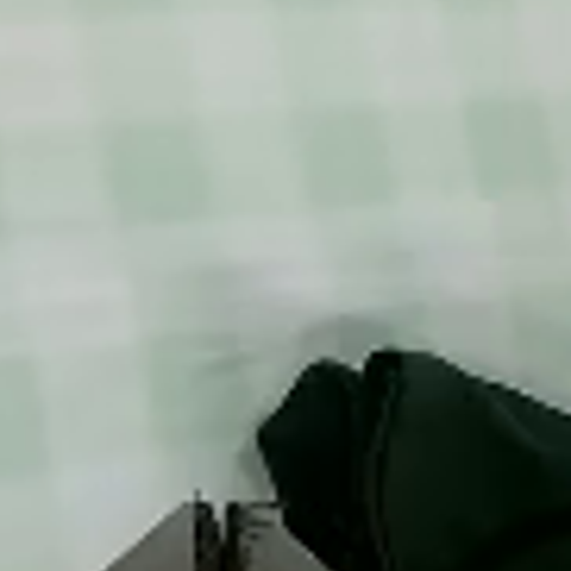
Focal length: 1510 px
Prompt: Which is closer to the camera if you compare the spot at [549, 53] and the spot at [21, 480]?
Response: spot at [21, 480]

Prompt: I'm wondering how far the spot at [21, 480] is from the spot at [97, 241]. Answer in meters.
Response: 0.085

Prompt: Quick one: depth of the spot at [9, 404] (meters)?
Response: 0.480

